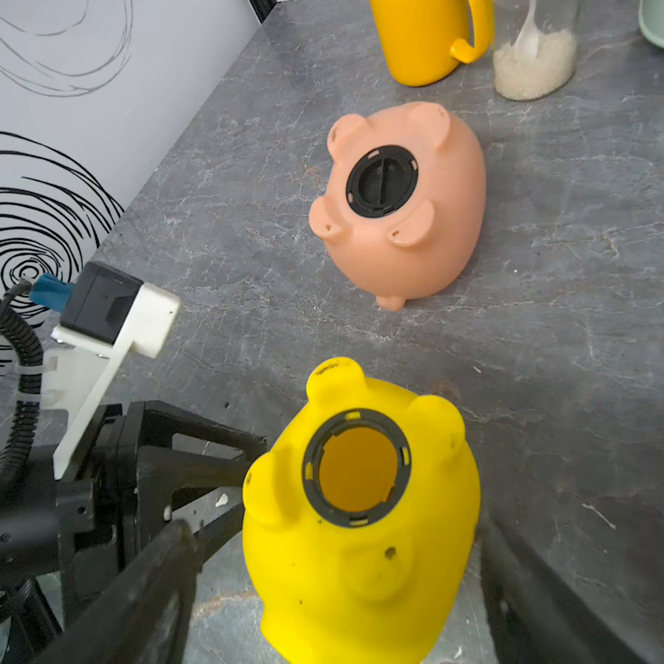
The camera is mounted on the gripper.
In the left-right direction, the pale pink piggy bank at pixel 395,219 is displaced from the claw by 3 centimetres to the right.
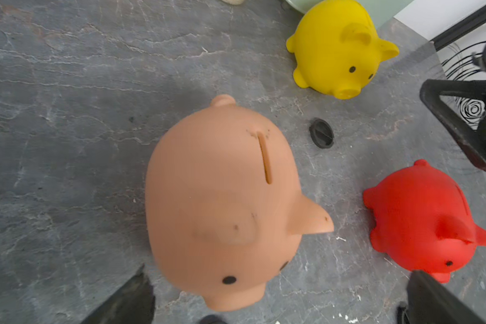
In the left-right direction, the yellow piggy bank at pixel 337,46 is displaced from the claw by 7 centimetres to the right.
